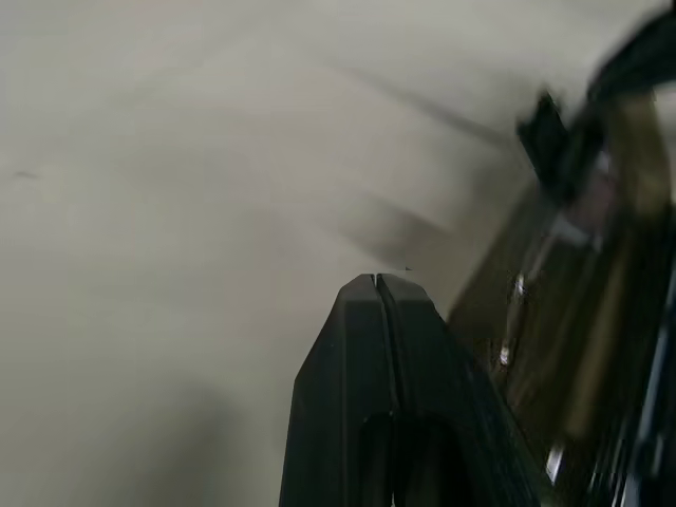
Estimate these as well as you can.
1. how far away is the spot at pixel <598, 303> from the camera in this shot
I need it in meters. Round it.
0.17 m
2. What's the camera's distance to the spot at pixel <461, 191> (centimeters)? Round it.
20 cm
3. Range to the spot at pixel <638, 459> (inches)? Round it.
5 in
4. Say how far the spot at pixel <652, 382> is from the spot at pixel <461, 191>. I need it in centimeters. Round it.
11 cm
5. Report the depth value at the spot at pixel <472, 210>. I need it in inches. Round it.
8 in
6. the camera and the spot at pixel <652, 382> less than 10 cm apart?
no
